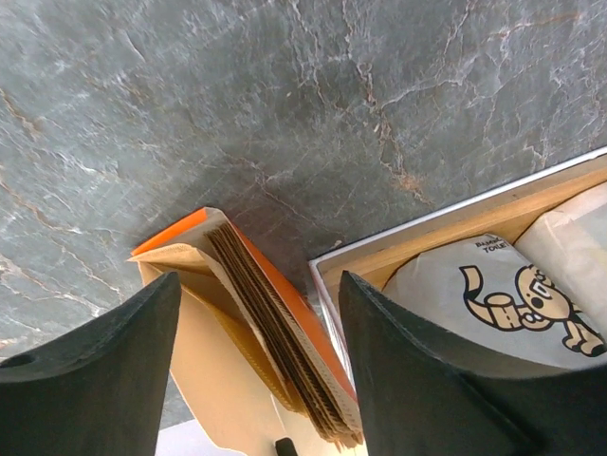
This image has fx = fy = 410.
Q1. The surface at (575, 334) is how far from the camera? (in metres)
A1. 0.24 metres.

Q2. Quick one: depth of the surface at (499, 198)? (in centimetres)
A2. 27 centimetres.

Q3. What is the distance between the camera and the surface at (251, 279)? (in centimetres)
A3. 17 centimetres.

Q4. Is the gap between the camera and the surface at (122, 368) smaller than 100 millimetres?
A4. Yes.

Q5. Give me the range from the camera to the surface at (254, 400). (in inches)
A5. 9 inches.

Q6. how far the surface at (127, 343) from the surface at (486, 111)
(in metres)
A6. 0.20 metres.

